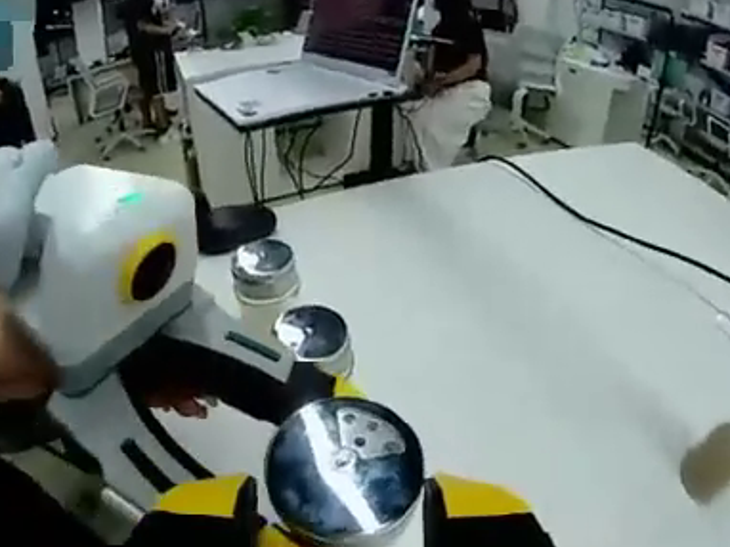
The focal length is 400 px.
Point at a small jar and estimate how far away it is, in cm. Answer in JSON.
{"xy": [264, 280], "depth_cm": 26.0}
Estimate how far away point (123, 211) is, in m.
0.11
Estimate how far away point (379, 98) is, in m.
0.52
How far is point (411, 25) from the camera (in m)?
0.47
